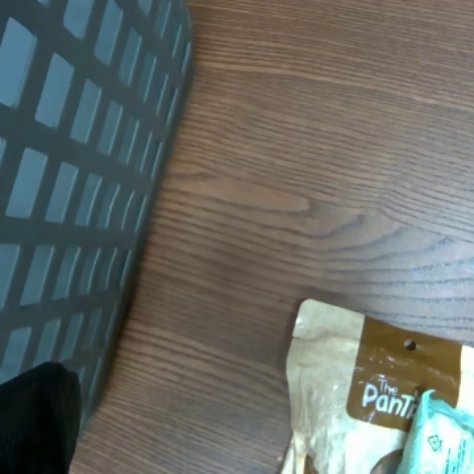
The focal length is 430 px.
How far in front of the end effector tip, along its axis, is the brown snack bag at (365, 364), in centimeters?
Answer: 13.7 cm
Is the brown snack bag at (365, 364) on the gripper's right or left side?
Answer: right
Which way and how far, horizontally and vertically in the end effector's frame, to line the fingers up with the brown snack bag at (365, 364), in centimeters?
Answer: 5.4 cm to the right, then 11.8 cm down
